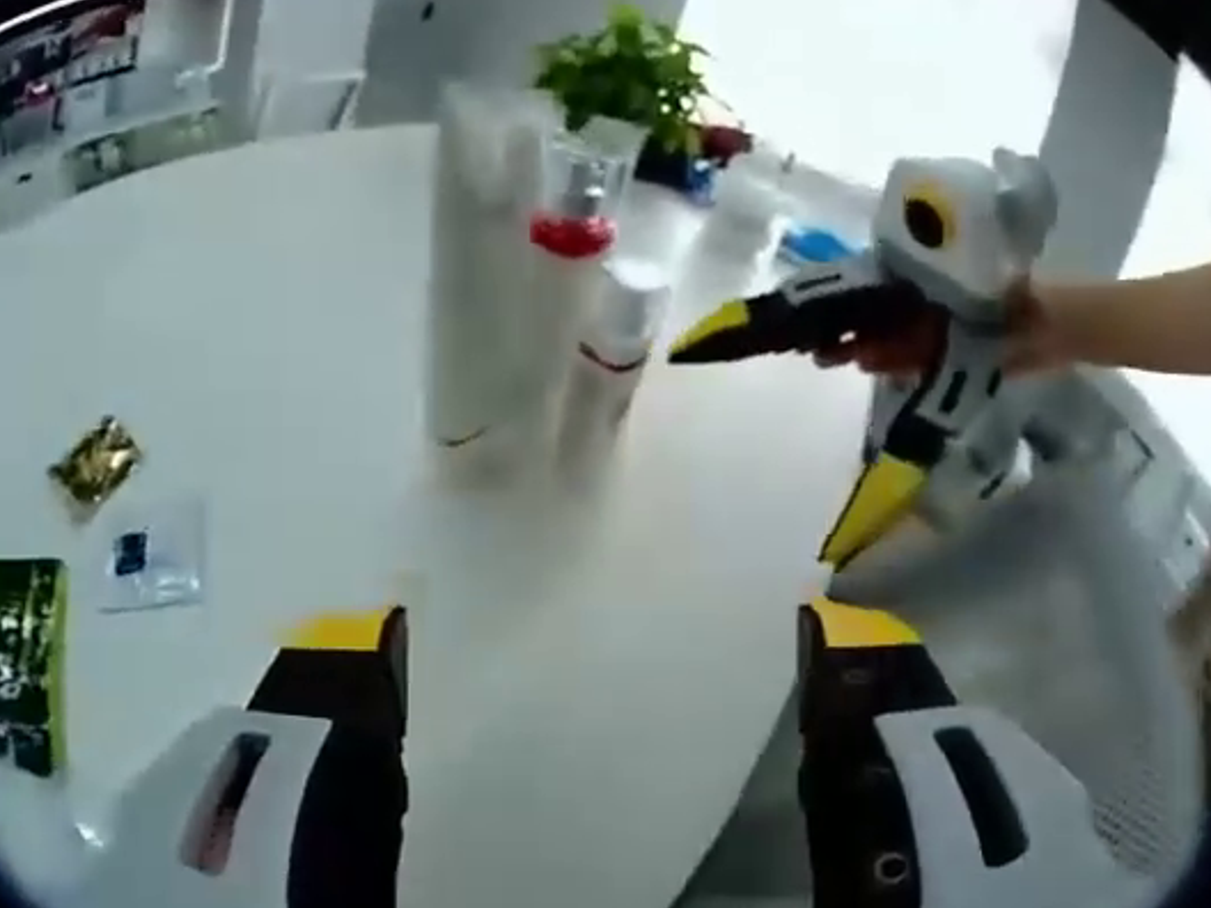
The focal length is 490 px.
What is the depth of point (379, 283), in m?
0.390
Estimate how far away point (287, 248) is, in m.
0.406
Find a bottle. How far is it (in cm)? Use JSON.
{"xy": [608, 365], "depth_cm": 21.6}
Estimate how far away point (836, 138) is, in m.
1.721
